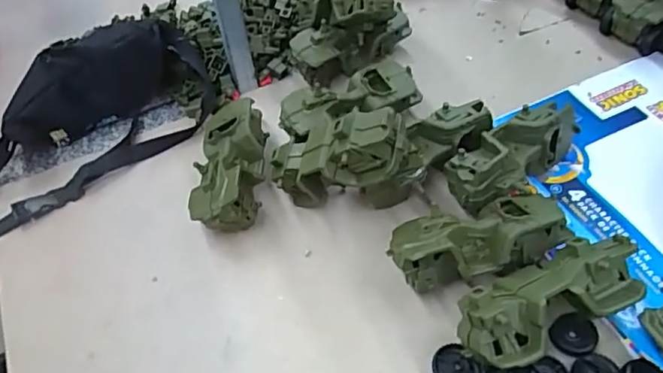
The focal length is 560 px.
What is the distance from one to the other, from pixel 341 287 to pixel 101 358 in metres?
0.258

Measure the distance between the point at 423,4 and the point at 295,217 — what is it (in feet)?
1.620

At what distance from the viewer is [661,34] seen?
807 mm

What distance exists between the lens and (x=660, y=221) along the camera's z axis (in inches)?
25.22

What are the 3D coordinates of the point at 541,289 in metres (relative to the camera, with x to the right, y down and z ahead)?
(0.192, 0.094, 0.513)

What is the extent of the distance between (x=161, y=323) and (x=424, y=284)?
28.3 centimetres

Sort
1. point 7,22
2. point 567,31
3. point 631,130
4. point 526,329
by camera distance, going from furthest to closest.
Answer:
point 7,22, point 567,31, point 631,130, point 526,329

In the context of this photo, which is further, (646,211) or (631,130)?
(631,130)

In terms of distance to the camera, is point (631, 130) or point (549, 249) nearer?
point (549, 249)

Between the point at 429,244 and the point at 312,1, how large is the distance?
0.443 m

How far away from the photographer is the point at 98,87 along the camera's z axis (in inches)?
30.76

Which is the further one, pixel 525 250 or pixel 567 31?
pixel 567 31

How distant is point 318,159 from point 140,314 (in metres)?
0.258

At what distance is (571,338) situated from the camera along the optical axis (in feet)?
1.803

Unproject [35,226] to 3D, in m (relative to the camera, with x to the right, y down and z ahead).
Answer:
(-0.374, 0.051, 0.711)

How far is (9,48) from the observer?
122.8 centimetres

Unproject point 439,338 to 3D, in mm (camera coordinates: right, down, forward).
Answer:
(107, 151, 560)

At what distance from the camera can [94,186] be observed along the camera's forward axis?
0.738 meters

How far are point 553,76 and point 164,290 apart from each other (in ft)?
2.005

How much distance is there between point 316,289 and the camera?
0.614 m

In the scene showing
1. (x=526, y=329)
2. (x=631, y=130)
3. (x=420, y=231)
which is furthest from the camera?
(x=631, y=130)

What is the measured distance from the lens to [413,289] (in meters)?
0.594

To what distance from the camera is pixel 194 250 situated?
2.186 ft
